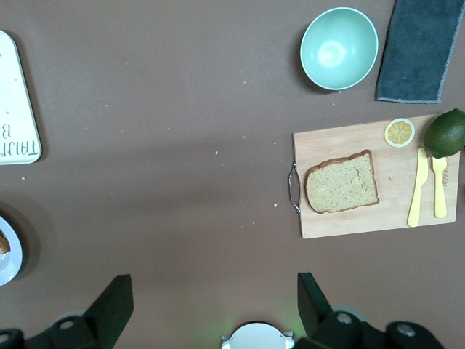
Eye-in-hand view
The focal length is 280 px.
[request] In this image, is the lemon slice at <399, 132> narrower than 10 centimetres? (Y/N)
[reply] Y.
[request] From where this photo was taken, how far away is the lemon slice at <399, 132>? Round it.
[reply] 55 centimetres.
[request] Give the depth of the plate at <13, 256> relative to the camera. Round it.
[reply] 64 centimetres.
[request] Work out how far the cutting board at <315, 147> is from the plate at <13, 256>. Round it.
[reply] 72 centimetres.
